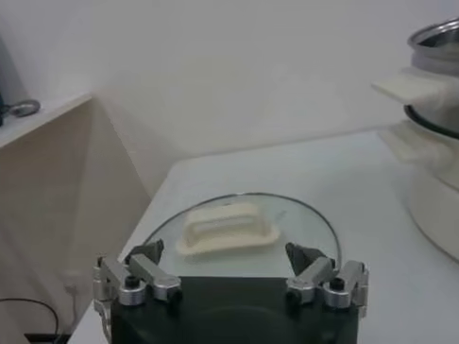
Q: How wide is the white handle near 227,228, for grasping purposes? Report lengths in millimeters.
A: Around 55 mm, I'd say.
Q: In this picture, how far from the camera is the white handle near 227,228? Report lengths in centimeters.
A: It's roughly 39.8 cm from the lens.
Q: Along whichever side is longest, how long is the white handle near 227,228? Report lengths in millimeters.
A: 118 mm end to end.
